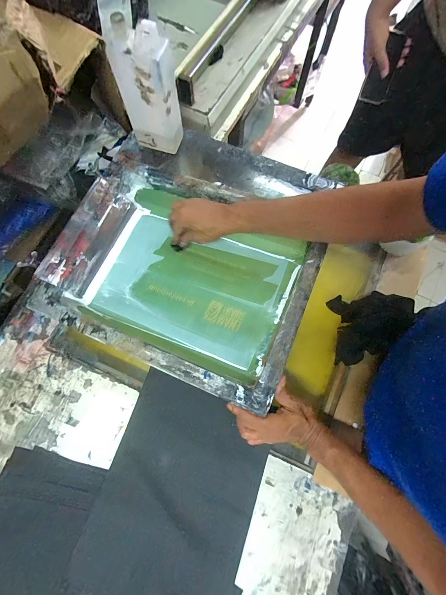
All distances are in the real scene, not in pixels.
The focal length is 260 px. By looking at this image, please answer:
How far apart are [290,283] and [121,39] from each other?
1.586ft

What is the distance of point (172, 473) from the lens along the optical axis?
17.63 inches

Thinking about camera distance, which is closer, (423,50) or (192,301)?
(192,301)

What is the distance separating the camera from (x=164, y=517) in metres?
0.426

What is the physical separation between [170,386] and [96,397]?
0.133 m

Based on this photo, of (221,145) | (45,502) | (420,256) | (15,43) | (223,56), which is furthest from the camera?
(223,56)

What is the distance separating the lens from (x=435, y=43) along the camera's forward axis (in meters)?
0.609

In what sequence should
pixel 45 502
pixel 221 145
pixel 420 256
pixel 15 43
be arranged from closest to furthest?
pixel 15 43, pixel 45 502, pixel 420 256, pixel 221 145

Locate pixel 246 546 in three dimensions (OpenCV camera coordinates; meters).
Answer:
(0.038, 0.398, 0.419)

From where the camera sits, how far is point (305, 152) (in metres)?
1.600

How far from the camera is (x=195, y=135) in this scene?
0.618 meters

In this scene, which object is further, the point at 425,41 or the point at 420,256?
the point at 425,41

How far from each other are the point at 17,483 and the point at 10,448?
0.056 meters

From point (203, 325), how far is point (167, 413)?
17.2 cm

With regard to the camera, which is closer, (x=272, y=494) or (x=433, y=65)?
(x=272, y=494)

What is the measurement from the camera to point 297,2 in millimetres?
755

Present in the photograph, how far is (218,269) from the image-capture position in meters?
0.495

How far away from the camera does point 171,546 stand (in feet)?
1.364

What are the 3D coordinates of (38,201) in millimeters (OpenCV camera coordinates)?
(-466, -243, 661)

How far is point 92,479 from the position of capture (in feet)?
1.419

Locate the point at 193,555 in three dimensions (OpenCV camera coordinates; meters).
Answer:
(-0.046, 0.406, 0.413)

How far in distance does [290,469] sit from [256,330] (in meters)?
0.243

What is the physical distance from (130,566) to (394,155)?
74.50 inches
